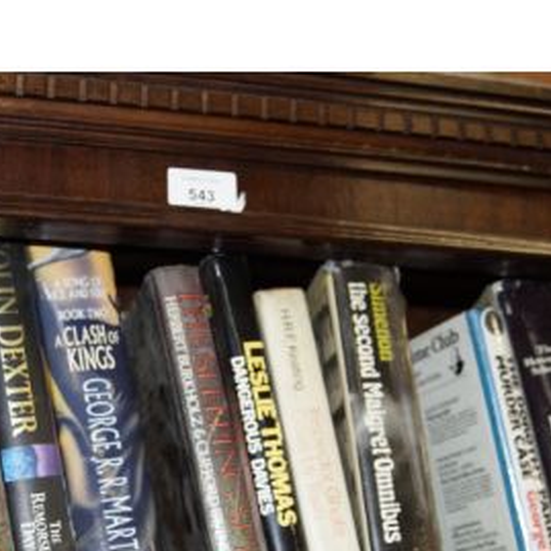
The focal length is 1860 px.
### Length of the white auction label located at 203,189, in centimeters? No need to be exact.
5cm

